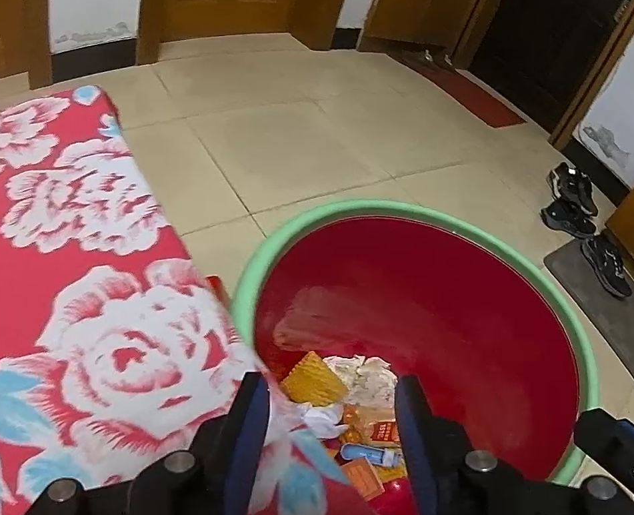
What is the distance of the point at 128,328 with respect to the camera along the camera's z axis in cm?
16.7

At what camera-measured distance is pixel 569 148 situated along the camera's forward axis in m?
1.878

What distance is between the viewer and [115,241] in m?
0.196

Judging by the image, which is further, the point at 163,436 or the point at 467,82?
the point at 467,82

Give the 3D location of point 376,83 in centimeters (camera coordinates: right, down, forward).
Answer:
(26.7, -81.4, 177.7)

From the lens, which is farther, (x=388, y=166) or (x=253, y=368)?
(x=388, y=166)

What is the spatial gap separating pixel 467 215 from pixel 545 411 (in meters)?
1.077

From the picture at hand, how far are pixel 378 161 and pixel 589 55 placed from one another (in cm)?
153.6

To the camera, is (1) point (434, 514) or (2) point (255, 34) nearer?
(1) point (434, 514)

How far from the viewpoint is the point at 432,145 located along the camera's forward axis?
4.940ft

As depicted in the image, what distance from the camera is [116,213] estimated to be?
209mm

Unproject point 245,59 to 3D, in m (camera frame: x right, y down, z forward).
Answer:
(-0.319, -0.869, 1.639)

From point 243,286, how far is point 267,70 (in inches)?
63.17

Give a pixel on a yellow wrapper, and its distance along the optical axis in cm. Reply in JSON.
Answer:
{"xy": [315, 382], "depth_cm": 39.0}

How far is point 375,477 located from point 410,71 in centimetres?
210.2

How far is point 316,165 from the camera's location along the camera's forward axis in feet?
4.041

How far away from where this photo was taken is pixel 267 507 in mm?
131

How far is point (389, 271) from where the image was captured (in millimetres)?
346

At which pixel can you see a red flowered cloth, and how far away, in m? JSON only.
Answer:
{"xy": [8, 272], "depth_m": 0.167}
